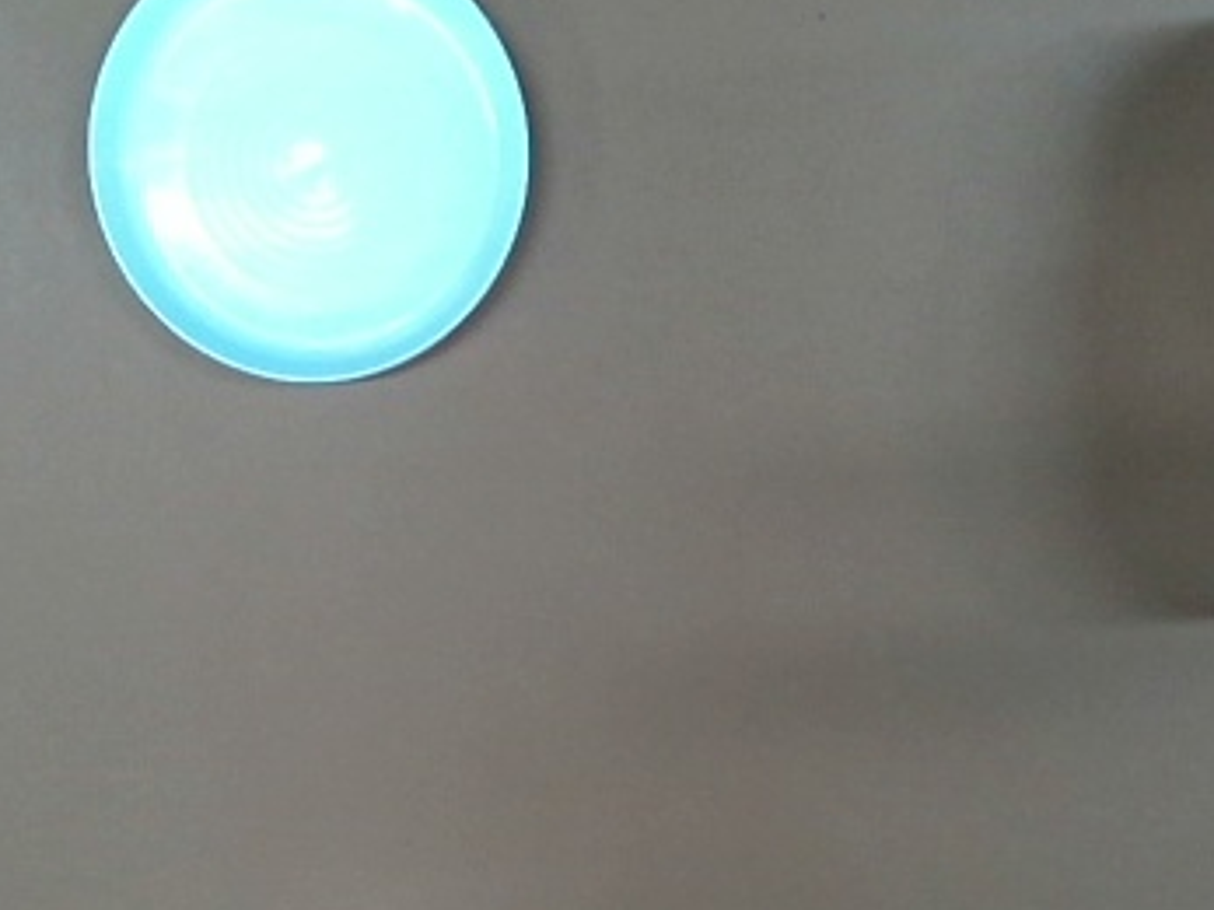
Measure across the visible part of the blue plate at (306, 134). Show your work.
True span: about 18.4 cm
Opposite edges: (89, 152), (526, 152)
Apparent span = 526 - 89 = 437 px
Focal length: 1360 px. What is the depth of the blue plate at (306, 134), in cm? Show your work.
Depth = focal length * true span / apparent span = 1360 * 18.4 / 437 = 57.3 cm
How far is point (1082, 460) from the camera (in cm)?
60.4
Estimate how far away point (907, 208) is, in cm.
58.2
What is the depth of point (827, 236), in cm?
58.6
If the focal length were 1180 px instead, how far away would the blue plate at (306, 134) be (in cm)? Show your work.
Depth = focal length * true span / apparent span = 1180 * 18.4 / 437 = 49.7 cm
